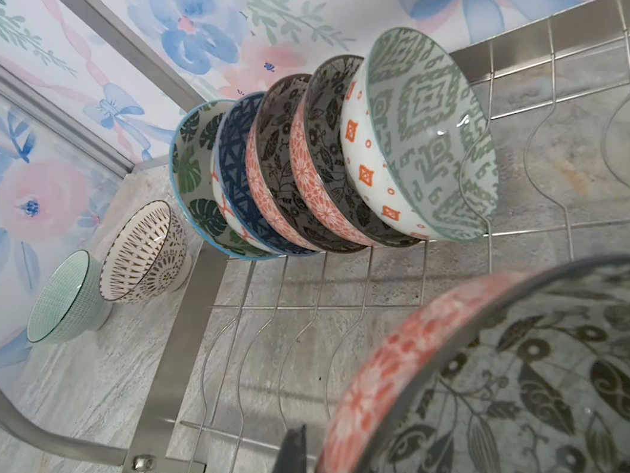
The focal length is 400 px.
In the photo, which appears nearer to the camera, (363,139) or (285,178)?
(363,139)

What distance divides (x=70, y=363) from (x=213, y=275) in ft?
1.04

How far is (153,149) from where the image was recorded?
0.71 m

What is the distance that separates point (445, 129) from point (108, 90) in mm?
535

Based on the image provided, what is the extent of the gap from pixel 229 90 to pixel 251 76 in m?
0.05

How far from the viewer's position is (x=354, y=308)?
30.7 centimetres

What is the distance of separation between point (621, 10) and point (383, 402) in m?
0.27

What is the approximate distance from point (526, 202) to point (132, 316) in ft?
1.45

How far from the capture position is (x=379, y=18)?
367mm

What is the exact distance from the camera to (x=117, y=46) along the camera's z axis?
311mm

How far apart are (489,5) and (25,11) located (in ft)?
1.81

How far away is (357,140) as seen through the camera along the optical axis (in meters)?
0.20

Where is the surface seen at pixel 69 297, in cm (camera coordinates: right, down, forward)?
(-32.9, 7.6, 55.0)

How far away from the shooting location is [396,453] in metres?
0.10

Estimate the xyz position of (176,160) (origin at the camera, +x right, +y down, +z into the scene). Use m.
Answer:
(-0.096, -0.050, 0.280)

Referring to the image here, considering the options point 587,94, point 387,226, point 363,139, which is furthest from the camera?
point 587,94

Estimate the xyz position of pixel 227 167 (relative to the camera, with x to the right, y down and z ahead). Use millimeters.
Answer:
(-56, -41, 256)

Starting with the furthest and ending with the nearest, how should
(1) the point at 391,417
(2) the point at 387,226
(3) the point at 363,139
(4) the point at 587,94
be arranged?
(4) the point at 587,94 > (2) the point at 387,226 > (3) the point at 363,139 > (1) the point at 391,417

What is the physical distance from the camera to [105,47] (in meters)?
0.52

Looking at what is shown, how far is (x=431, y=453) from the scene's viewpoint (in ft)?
0.36

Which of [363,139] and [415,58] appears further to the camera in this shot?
[415,58]

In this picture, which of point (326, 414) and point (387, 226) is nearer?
point (387, 226)

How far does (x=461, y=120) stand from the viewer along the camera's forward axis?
26.2 centimetres
